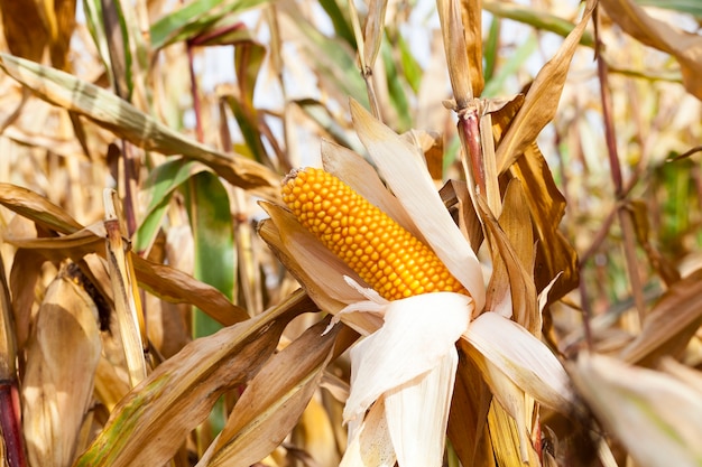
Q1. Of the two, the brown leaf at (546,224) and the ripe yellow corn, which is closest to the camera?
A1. The ripe yellow corn.

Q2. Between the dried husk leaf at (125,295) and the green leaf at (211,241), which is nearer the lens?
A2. The dried husk leaf.

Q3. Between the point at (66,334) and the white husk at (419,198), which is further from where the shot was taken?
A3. The point at (66,334).

